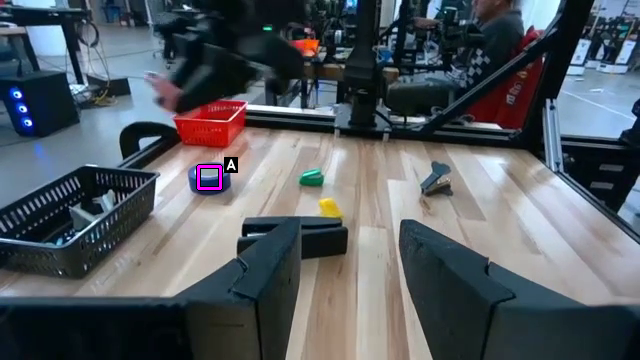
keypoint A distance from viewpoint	18.7 in
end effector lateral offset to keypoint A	7.0 in left
